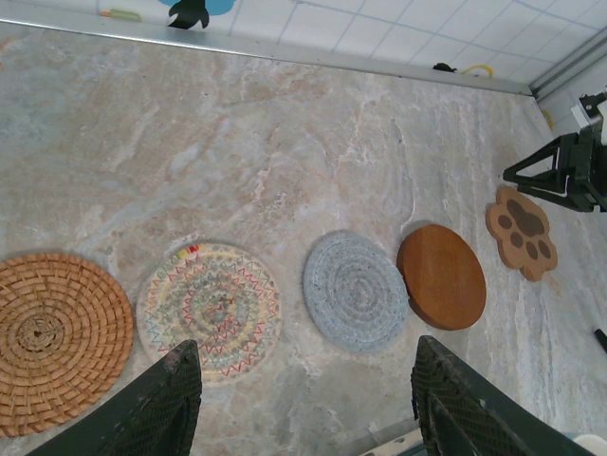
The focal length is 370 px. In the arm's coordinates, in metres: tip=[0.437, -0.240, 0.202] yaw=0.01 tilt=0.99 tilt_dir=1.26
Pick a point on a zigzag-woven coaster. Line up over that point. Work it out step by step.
Zigzag-woven coaster: pixel (211, 309)
Spot straight below the gripper: (184, 385)
Error right in the image: about 0.012 m
Error up in the image: about 0.052 m
Image right, in the arm's axes = (cos(yaw), sin(yaw)) = (cos(0.01), sin(0.01)) = (1.000, 0.010)
Image up, in the arm's axes = (-sin(yaw), cos(yaw)) = (-0.010, 1.000)
Move = error right * image right + error up * image up = 0.012 * (1.000, 0.010) + 0.052 * (-0.010, 1.000) = (0.011, 0.052) m
New position = tip + move = (0.437, -0.240) + (0.011, 0.052) = (0.448, -0.188) m
Distance to move = sqrt(0.011^2 + 0.052^2) = 0.053 m
Lined up already (within 0.02 m)? 0.053 >= 0.02, so no
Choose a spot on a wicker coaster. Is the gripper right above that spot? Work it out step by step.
Wicker coaster: pixel (52, 337)
Spot straight below the gripper: (184, 385)
Error right in the image: about -0.084 m
Error up in the image: about 0.026 m
Image right, in the arm's axes = (cos(yaw), sin(yaw)) = (cos(0.01), sin(0.01)) = (1.000, 0.010)
Image up, in the arm's axes = (-sin(yaw), cos(yaw)) = (-0.010, 1.000)
Move = error right * image right + error up * image up = -0.084 * (1.000, 0.010) + 0.026 * (-0.010, 1.000) = (-0.084, 0.025) m
New position = tip + move = (0.437, -0.240) + (-0.084, 0.025) = (0.353, -0.215) m
Distance to move = sqrt((-0.084)^2 + 0.025^2) = 0.088 m
Lined up (within 0.02 m)? 0.088 >= 0.02, so no
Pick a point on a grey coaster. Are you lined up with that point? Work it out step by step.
Grey coaster: pixel (356, 290)
Spot straight below the gripper: (184, 385)
Error right in the image: about 0.138 m
Error up in the image: about 0.081 m
Image right, in the arm's axes = (cos(yaw), sin(yaw)) = (cos(0.01), sin(0.01)) = (1.000, 0.010)
Image up, in the arm's axes = (-sin(yaw), cos(yaw)) = (-0.010, 1.000)
Move = error right * image right + error up * image up = 0.138 * (1.000, 0.010) + 0.081 * (-0.010, 1.000) = (0.137, 0.082) m
New position = tip + move = (0.437, -0.240) + (0.137, 0.082) = (0.574, -0.158) m
Distance to move = sqrt(0.137^2 + 0.082^2) = 0.160 m
Lined up (within 0.02 m)? 0.160 >= 0.02, so no
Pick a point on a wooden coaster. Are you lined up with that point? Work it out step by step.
Wooden coaster: pixel (441, 275)
Spot straight below the gripper: (184, 385)
Error right in the image: about 0.237 m
Error up in the image: about 0.106 m
Image right, in the arm's axes = (cos(yaw), sin(yaw)) = (cos(0.01), sin(0.01)) = (1.000, 0.010)
Image up, in the arm's axes = (-sin(yaw), cos(yaw)) = (-0.010, 1.000)
Move = error right * image right + error up * image up = 0.237 * (1.000, 0.010) + 0.106 * (-0.010, 1.000) = (0.236, 0.108) m
New position = tip + move = (0.437, -0.240) + (0.236, 0.108) = (0.673, -0.132) m
Distance to move = sqrt(0.236^2 + 0.108^2) = 0.260 m
Lined up (within 0.02 m)? 0.260 >= 0.02, so no
